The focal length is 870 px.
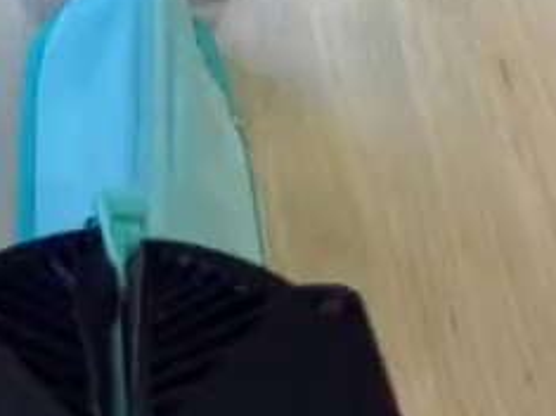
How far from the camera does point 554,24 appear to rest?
386 mm

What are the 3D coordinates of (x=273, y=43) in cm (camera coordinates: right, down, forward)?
(-0.3, -6.8, 36.0)

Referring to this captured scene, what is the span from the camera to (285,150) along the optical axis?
0.347 metres

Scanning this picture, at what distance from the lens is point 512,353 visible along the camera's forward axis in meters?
0.339

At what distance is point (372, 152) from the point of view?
35.3 centimetres

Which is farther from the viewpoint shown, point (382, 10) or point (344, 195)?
point (382, 10)

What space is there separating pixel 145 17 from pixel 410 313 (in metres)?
0.160

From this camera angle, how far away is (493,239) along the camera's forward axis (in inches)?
13.84

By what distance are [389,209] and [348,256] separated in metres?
0.025

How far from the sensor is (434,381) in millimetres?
330

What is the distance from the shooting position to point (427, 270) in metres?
0.343

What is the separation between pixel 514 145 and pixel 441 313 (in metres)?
0.077

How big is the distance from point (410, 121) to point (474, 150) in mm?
27

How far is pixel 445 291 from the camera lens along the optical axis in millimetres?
342

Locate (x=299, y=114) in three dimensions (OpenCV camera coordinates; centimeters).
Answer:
(0.8, -3.8, 35.3)

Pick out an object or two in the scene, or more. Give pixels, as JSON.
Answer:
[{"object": "bag", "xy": [138, 112]}]
